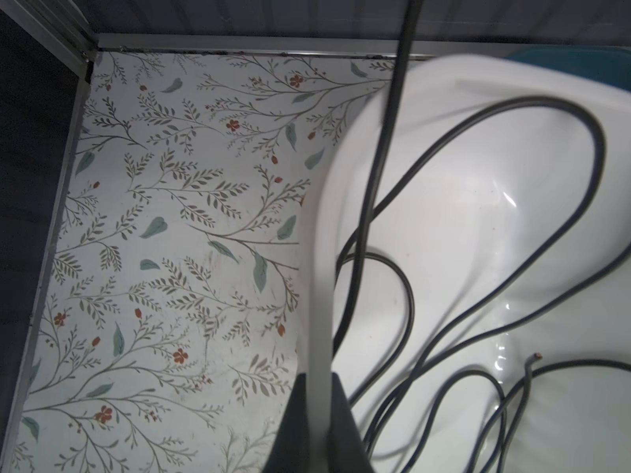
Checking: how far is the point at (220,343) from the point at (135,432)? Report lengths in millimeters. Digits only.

115

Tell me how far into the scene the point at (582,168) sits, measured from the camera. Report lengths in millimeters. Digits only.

109

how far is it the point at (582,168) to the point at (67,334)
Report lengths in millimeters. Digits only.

432

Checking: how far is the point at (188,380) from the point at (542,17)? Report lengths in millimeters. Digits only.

563

